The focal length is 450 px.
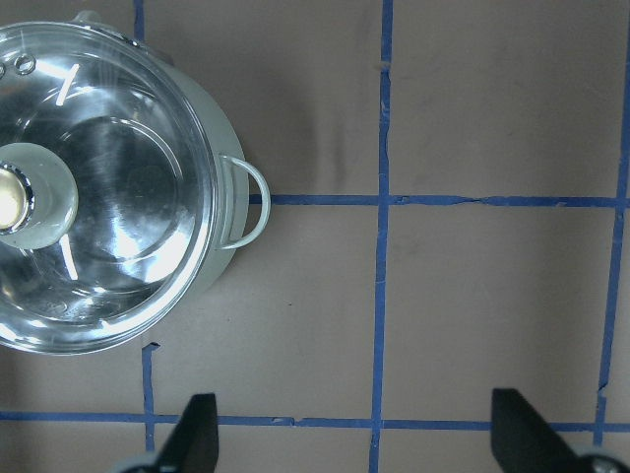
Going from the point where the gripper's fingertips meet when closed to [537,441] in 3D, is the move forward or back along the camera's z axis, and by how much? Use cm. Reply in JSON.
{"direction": "back", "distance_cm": 4.5}

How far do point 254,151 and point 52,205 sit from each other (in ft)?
0.675

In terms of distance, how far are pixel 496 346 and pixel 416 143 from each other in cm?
22.5

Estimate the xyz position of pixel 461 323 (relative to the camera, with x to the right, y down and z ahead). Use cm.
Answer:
(14.5, 9.3, 47.0)

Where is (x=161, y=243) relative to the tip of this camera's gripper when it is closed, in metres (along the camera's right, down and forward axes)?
(-0.151, -0.051, 0.243)

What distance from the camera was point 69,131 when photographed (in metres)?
0.389

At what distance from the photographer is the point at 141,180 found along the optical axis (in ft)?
1.309

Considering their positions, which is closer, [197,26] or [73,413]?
[197,26]

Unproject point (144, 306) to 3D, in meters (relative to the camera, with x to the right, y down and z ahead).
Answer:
(-0.134, 0.056, 0.346)

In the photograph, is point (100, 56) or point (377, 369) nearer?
point (100, 56)

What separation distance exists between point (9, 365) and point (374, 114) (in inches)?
18.46

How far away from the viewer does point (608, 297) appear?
46.3cm

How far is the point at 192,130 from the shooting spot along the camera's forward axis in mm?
330

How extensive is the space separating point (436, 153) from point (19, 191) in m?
0.349

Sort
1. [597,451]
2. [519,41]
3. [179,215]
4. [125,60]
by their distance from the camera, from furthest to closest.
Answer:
[597,451], [519,41], [179,215], [125,60]

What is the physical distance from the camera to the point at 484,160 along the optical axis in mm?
450

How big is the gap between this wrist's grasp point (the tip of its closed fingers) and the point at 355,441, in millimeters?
367

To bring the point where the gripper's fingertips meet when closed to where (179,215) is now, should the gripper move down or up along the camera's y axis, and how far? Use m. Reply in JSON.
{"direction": "up", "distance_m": 0.076}

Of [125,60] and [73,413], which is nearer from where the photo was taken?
[125,60]

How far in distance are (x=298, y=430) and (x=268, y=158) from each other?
289mm

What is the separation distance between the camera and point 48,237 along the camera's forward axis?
29.7cm

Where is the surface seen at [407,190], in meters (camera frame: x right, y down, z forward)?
(0.086, -0.043, 0.455)

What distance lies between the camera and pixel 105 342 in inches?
13.85

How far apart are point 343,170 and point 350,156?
0.016 m

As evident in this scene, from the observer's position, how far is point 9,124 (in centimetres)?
37.6

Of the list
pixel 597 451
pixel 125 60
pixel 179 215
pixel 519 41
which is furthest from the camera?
pixel 597 451

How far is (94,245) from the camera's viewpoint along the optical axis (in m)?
0.395
